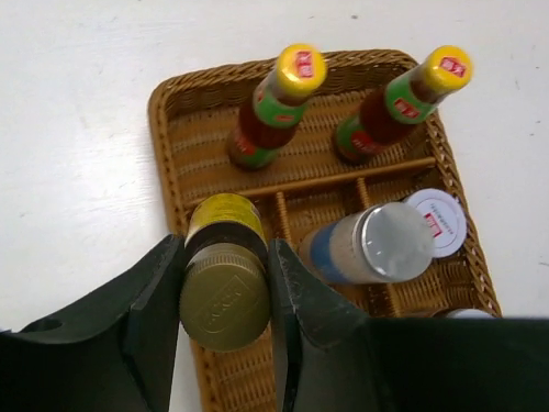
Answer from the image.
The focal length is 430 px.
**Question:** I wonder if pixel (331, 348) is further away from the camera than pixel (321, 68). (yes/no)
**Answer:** no

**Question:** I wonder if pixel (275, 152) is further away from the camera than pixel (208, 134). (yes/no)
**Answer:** no

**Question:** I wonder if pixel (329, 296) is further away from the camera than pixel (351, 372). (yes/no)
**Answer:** yes

